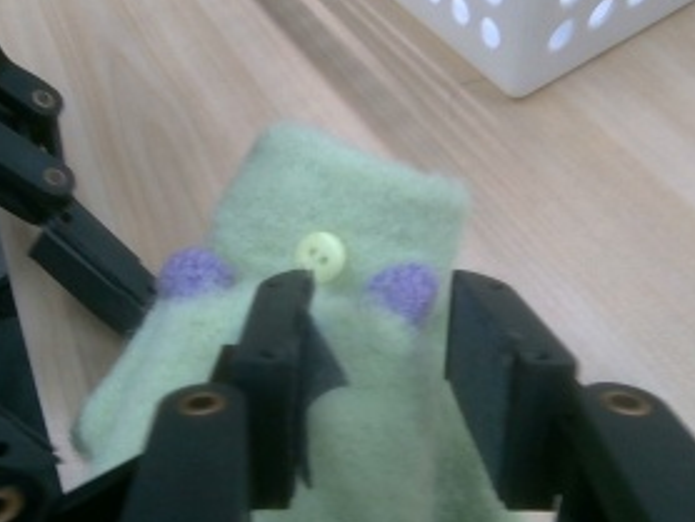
- Pulling a string tight with the small purple knitted button located at (196, 270) as the anchor and the decorated mitten as the far end, which way does it stretch in the image, left or right?
- Right
- Putting the small purple knitted button located at (196, 270) and the decorated mitten in a lunchbox without changing their sideways order in the image, on which side does the decorated mitten end up: left or right?
- Right
